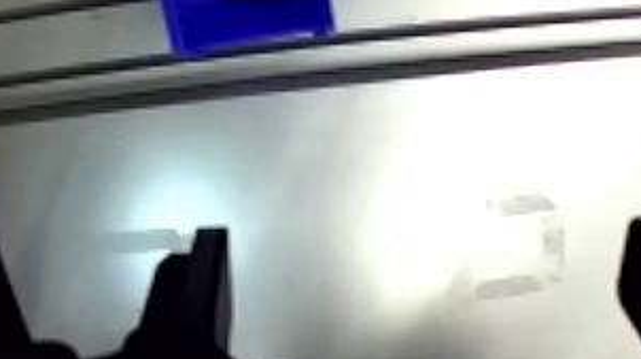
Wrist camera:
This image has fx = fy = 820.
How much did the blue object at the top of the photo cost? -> Can't tell from the photo.
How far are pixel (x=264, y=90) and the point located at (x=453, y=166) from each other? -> 153 mm.
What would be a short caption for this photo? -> Gripper over a pale, shiny surface
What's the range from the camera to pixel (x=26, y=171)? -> 600 mm.
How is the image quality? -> The photo is blurry, and bright glare washes out part of the pale surface.
